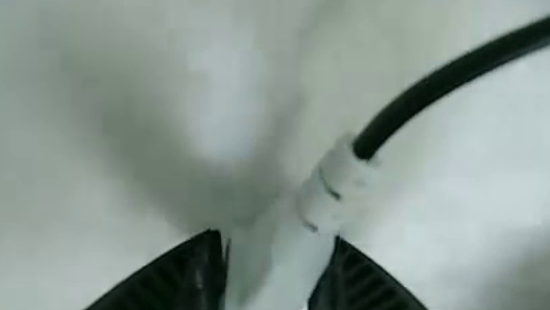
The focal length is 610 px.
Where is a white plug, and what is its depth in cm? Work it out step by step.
Pixel: (278, 259)
Opposite edges: (242, 227), (325, 269)
Size in pixels = √((325 - 242)² + (269 - 227)²) = 93 px
True size ≈ 1.8 cm
Depth = focal length × true size / size in pixels = 610 × 1.8 / 93 = 11.8 cm
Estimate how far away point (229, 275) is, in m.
0.122
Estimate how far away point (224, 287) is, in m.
0.123
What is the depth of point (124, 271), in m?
0.129
